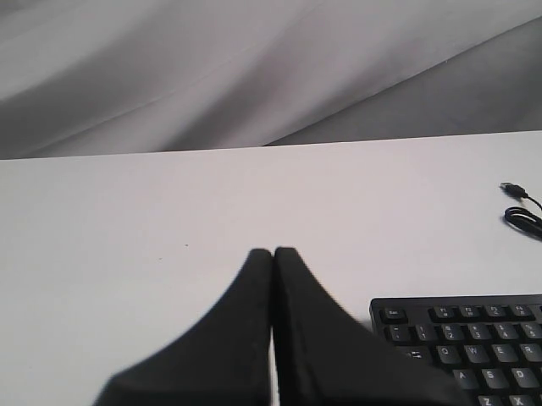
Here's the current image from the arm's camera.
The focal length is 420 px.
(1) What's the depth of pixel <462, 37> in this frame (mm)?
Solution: Approximately 728 mm.
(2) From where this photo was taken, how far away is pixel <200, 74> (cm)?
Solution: Approximately 73.4 cm.
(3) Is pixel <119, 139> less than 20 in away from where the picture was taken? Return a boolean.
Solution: False
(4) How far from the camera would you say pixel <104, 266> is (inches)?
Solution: Looks like 16.9 in.
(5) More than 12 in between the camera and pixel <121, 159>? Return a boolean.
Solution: True
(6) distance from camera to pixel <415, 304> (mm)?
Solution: It's 332 mm away.
